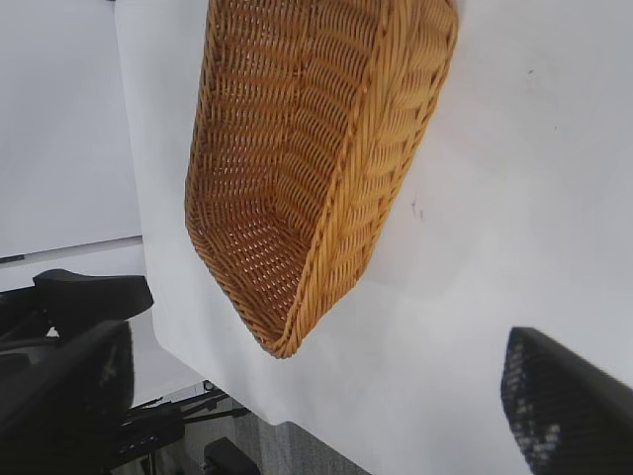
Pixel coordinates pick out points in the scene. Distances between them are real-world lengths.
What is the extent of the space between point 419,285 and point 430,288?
0.010 meters

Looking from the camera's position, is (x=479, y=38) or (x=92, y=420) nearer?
(x=92, y=420)

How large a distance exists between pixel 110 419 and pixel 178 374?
3.188 feet

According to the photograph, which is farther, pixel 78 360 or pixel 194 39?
pixel 194 39

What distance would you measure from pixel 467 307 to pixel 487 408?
6.6 centimetres

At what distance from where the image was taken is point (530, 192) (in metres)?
0.288

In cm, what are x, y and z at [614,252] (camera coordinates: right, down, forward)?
(14.9, 1.3, 25.8)

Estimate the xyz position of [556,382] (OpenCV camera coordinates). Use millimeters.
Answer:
(46, 30, 99)

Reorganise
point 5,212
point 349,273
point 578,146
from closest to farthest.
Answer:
1. point 578,146
2. point 349,273
3. point 5,212

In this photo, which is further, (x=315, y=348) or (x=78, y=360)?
(x=315, y=348)

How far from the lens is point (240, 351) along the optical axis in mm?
615

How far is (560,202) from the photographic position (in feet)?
0.906

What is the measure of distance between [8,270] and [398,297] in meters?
0.696

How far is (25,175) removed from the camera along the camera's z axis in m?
0.776

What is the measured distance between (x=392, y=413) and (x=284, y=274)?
0.140m

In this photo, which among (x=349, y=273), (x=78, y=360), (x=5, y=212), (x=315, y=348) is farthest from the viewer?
(x=5, y=212)

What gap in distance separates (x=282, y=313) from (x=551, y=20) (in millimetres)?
254

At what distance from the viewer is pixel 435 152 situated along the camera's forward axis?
1.095 ft

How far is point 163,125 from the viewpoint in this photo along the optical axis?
0.694 m

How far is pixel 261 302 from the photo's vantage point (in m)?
0.390

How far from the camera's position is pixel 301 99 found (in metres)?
0.417

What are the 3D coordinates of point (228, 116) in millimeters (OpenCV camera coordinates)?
(-72, -87, 403)

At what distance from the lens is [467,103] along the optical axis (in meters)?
0.310
